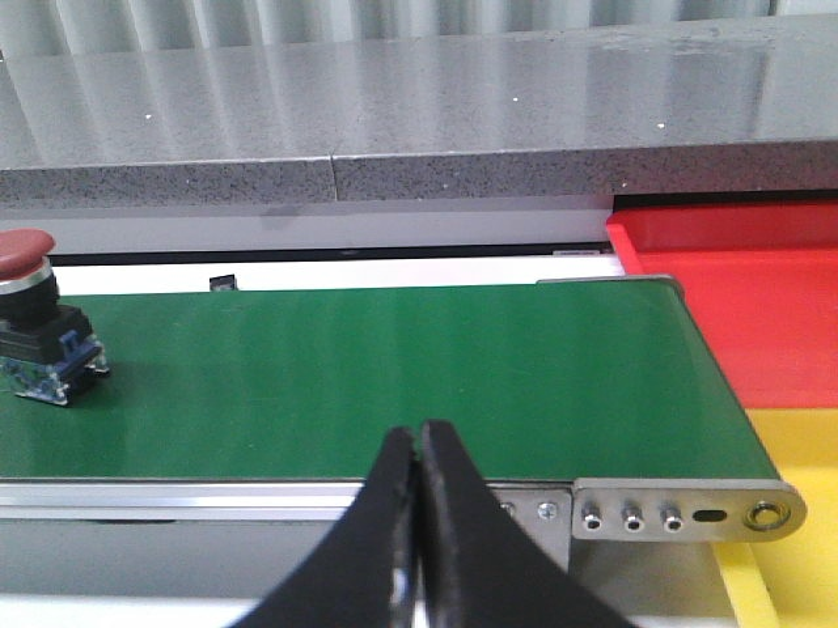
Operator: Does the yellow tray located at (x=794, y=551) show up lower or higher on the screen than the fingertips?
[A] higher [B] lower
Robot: [B]
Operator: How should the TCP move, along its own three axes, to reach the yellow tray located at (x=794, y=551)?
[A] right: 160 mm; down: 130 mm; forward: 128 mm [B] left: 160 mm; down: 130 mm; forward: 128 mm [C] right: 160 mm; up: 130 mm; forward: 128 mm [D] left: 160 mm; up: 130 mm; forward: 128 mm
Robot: [A]
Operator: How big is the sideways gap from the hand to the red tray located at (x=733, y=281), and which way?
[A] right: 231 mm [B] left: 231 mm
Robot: [A]
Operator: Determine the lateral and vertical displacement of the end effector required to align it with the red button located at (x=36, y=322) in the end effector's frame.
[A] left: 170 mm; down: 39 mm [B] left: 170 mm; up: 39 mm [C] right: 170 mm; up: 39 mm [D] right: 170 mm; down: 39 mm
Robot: [A]
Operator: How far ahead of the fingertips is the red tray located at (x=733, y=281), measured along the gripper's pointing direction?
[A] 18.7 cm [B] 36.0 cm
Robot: [B]
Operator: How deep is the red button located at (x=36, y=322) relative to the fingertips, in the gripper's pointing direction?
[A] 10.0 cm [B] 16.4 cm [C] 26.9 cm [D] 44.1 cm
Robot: [B]
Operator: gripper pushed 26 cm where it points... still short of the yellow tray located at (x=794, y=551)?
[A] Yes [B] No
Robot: [B]
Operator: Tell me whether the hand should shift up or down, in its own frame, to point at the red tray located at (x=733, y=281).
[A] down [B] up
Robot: [A]
